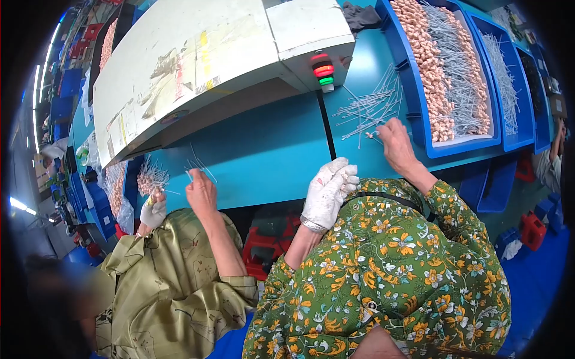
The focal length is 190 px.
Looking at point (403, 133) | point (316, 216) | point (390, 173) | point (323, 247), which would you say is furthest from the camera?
point (390, 173)

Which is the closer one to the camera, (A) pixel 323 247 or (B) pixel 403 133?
(A) pixel 323 247

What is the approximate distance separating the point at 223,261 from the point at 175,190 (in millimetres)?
419

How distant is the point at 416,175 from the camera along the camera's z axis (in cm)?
31.9

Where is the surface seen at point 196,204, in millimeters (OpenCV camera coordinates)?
(-238, 52, 401)

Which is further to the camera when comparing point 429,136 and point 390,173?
point 390,173

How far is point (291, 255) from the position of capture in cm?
32.3

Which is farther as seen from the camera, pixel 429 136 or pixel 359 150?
pixel 359 150

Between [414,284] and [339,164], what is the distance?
24.3 cm

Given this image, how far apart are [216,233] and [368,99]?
1.604 ft

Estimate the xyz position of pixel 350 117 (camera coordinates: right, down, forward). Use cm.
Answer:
(13.9, -16.3, 42.9)

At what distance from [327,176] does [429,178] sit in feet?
0.723

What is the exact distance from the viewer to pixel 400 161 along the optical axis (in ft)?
1.093

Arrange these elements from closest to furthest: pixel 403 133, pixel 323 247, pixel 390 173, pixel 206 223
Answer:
pixel 323 247
pixel 403 133
pixel 206 223
pixel 390 173

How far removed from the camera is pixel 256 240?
4.381 feet

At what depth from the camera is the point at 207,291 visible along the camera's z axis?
31.9 cm

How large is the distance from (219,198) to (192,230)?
0.478 feet

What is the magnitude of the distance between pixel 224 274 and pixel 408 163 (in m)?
0.467

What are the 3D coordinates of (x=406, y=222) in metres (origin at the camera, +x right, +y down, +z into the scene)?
(0.162, 0.057, 0.228)

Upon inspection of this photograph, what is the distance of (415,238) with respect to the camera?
195 millimetres

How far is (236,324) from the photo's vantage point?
304 millimetres

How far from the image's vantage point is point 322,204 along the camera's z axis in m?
0.304

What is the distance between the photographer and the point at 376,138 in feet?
1.412
